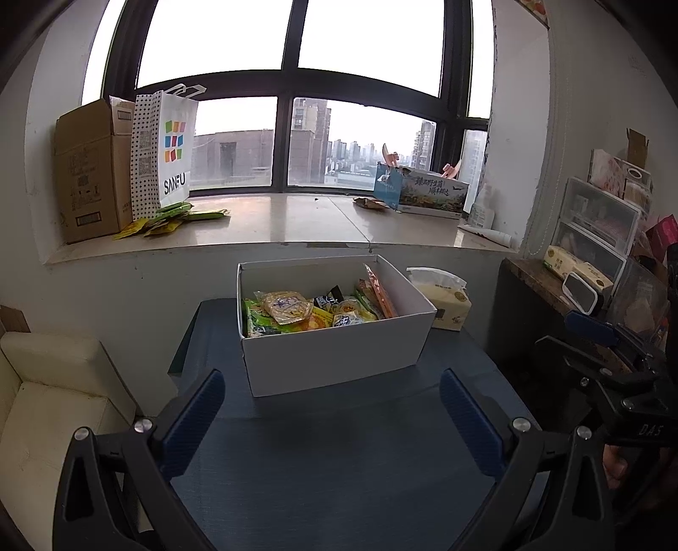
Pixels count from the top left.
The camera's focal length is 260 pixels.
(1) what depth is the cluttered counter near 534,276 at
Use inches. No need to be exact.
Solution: 23 in.
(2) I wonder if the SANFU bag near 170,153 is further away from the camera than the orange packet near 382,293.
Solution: Yes.
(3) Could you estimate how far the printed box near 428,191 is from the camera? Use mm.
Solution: 848 mm.
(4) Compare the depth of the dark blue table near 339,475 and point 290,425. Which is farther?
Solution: Point 290,425.
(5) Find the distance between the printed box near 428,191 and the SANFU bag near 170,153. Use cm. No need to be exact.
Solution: 90 cm.
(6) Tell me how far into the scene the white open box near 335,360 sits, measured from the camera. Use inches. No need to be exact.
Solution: 14 in.
